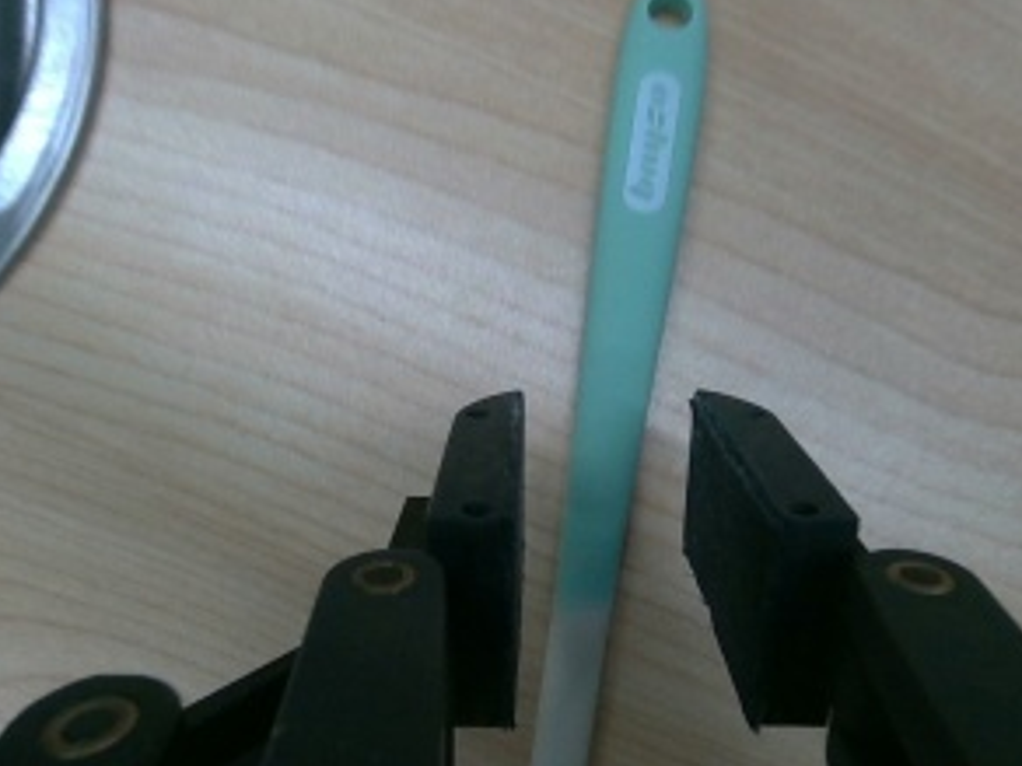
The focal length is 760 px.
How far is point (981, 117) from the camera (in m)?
0.134
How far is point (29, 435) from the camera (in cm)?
12.9
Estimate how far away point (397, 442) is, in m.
0.129
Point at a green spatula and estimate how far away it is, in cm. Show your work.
Pixel: (628, 320)
Edges: (574, 400), (647, 410)
Apparent span = √((647 − 574)² + (410 − 400)²) = 74 px
True span ≈ 1.2 cm
Distance = focal length × true span / apparent span = 760 × 1.2 / 74 = 12.3 cm
